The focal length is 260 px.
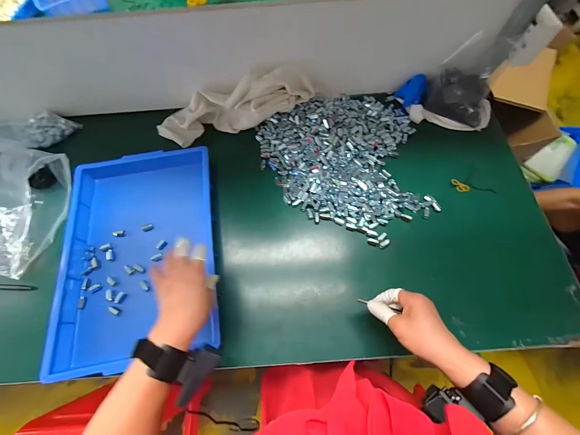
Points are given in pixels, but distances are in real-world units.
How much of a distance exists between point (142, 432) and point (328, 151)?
55.2cm

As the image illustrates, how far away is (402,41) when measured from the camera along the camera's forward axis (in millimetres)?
820

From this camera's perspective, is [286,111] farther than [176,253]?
Yes

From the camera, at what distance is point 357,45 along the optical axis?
88.7 cm

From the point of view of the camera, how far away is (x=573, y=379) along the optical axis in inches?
43.54

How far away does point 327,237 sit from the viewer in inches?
21.20

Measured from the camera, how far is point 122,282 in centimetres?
50.9

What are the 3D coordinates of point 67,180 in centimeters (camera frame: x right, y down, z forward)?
(-51.1, -8.5, 59.6)

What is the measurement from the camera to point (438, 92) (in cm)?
62.5

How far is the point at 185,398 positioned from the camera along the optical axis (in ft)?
1.050

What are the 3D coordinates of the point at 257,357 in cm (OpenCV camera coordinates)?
(-5.8, 24.8, 45.9)

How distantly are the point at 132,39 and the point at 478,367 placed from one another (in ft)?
3.911

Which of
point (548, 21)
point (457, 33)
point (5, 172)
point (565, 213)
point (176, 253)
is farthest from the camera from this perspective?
point (565, 213)

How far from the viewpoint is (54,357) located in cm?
43.7

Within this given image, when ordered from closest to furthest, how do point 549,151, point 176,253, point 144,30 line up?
point 176,253
point 144,30
point 549,151

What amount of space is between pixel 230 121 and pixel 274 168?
0.181m

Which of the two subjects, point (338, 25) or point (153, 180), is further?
point (338, 25)

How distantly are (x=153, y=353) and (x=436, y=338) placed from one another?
338mm

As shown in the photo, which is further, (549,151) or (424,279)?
(549,151)

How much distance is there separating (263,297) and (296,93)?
0.467m

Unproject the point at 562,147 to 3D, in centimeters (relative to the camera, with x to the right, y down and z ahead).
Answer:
(131.2, -33.7, 124.0)

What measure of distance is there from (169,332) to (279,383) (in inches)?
13.14

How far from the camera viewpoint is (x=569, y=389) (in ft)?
3.606
